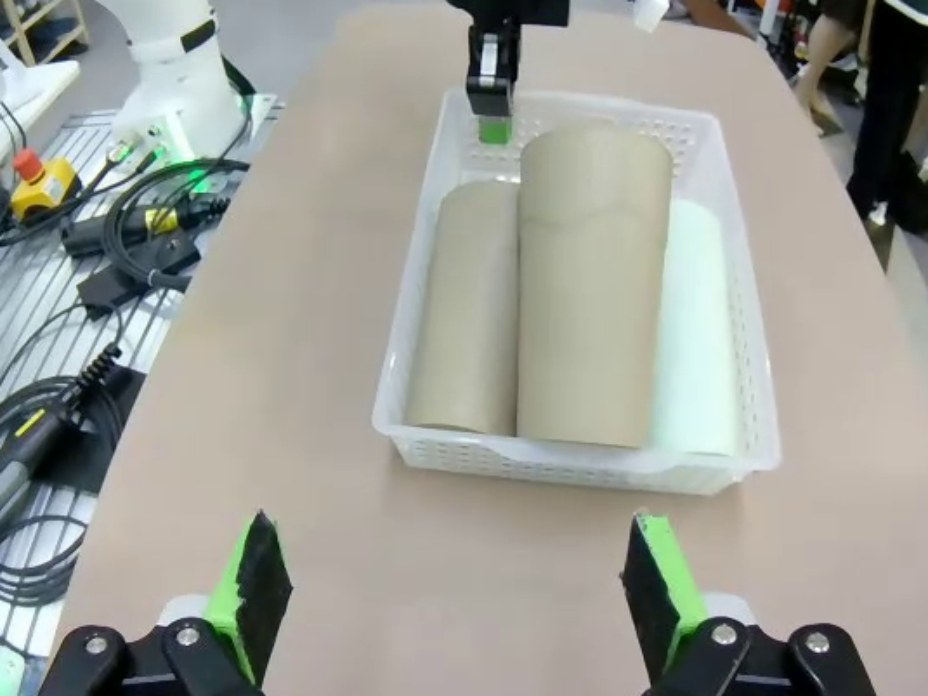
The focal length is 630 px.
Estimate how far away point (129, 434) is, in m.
0.39
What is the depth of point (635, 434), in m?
0.29
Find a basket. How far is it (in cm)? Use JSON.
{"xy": [630, 469], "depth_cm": 30.3}
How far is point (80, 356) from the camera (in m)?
0.60
